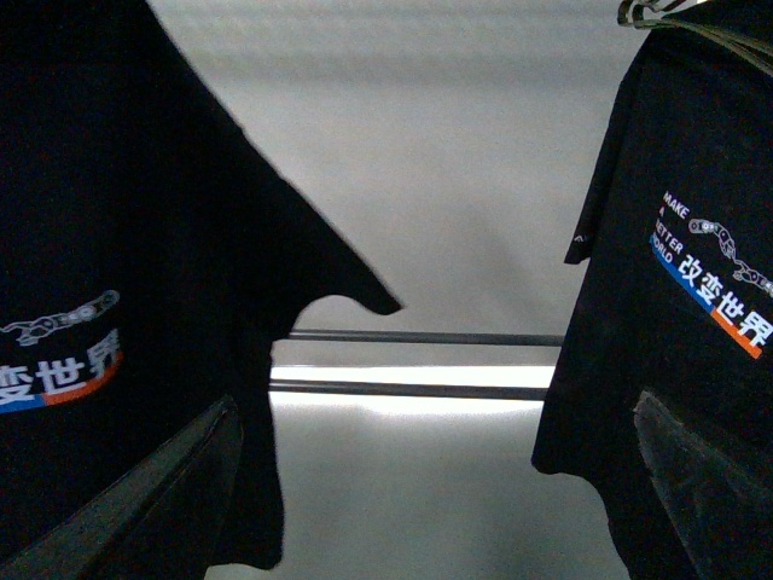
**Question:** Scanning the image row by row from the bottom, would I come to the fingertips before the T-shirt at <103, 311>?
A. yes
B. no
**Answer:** A

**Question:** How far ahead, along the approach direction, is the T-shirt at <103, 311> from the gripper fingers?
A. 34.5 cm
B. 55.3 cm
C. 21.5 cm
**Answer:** C

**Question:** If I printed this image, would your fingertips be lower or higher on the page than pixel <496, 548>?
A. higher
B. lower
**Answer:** A

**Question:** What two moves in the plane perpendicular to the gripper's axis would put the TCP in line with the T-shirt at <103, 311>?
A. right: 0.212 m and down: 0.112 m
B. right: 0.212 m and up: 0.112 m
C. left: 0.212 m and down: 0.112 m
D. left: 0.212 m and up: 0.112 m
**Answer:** C

